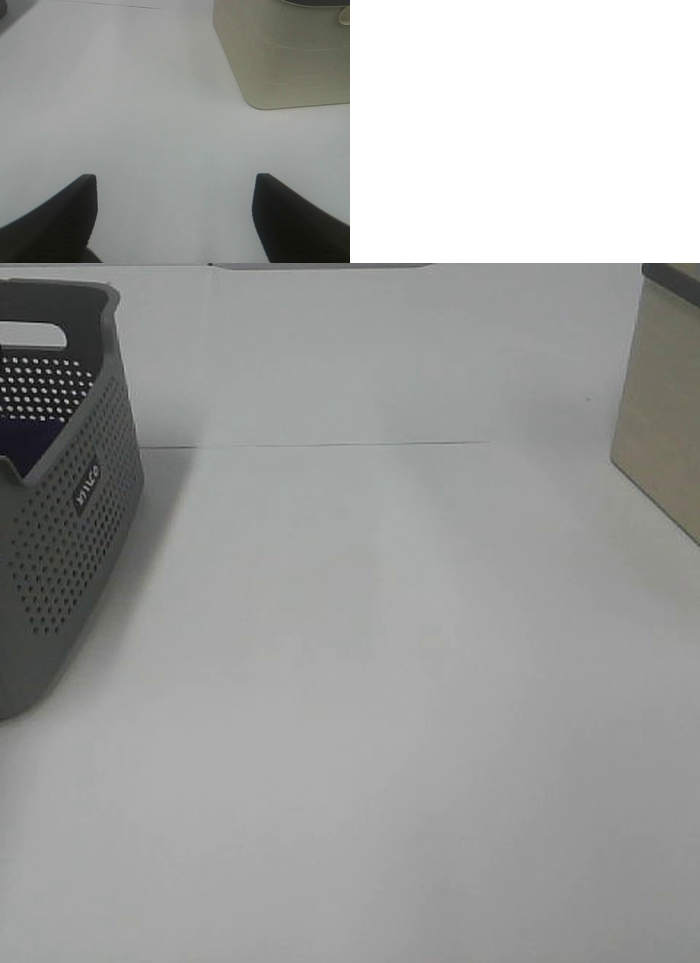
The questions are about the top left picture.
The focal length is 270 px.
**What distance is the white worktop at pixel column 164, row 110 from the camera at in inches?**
18.0 inches.

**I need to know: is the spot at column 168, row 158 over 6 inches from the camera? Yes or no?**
Yes.

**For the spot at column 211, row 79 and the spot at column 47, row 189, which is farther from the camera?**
The spot at column 211, row 79.

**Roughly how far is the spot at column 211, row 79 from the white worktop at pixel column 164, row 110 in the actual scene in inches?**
4.6 inches.

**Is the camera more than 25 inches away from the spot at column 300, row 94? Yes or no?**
No.

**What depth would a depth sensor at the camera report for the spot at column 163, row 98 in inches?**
18.6 inches.

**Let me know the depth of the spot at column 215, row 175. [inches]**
14.9 inches.

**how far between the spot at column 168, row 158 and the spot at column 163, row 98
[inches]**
4.8 inches.

